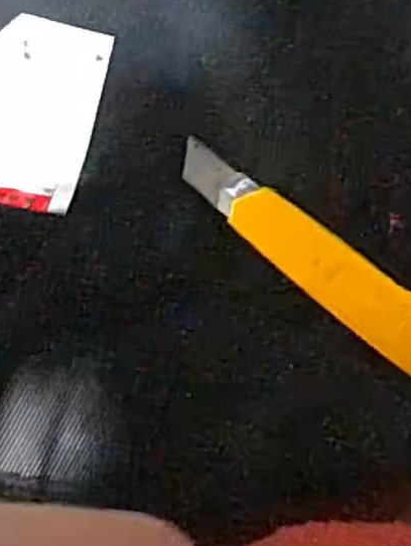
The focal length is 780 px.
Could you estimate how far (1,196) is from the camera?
353mm

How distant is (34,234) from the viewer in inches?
14.24

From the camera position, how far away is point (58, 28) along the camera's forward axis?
35.6 cm

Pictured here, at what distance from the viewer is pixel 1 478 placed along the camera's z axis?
1.181 ft

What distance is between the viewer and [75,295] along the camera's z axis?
37.2cm

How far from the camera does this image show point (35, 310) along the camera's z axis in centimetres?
36.4

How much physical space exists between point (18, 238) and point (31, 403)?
3.00 inches

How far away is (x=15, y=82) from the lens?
348 millimetres

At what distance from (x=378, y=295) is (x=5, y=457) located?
187 millimetres

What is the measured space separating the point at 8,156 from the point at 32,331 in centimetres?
8.2

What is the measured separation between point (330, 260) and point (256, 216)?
4.2 centimetres

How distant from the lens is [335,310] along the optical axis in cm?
37.9

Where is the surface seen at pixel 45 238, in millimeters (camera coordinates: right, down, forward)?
(-75, -16, 363)

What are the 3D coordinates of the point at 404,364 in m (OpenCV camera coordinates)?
(0.091, 0.041, 0.385)

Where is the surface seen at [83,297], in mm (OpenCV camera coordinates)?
(-58, 12, 374)

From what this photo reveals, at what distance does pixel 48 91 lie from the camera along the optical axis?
1.154 feet

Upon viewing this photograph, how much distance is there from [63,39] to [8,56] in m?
0.028
